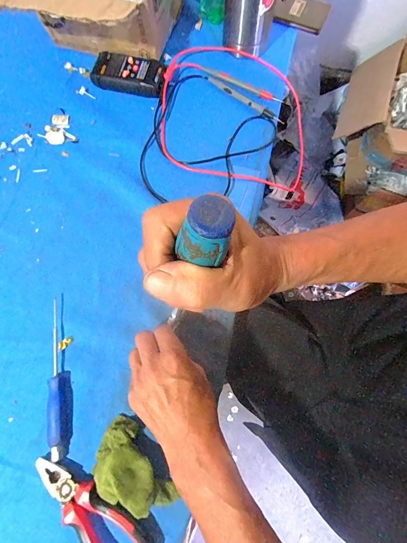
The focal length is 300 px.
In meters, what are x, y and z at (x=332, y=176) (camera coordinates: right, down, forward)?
(0.446, -0.329, 1.034)

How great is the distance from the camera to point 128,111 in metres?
0.482

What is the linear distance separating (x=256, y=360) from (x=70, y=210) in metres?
0.349

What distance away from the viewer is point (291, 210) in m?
1.082

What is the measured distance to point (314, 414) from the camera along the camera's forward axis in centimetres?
39.5

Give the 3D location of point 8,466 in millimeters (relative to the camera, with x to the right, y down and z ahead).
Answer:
(-231, 231, 353)

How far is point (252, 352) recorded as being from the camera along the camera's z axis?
43.9 centimetres

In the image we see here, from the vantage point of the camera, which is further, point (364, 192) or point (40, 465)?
point (364, 192)

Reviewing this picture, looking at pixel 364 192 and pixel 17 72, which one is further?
pixel 364 192

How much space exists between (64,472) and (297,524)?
0.846 m

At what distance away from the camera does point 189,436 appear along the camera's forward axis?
0.283 m

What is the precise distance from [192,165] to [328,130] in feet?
2.546

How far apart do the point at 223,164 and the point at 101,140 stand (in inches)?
7.70

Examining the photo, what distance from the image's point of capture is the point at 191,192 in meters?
0.442

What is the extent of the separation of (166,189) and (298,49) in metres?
0.671

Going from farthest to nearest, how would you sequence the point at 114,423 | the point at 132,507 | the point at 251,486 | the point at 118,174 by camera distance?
1. the point at 251,486
2. the point at 118,174
3. the point at 114,423
4. the point at 132,507

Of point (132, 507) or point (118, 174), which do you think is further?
point (118, 174)

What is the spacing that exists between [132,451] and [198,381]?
119mm

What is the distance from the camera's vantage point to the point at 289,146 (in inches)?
39.41

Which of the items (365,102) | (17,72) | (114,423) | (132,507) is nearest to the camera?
(132,507)

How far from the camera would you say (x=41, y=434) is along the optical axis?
358mm

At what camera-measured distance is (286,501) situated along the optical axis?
34.35 inches

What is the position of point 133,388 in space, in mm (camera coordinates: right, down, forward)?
(-73, 122, 309)
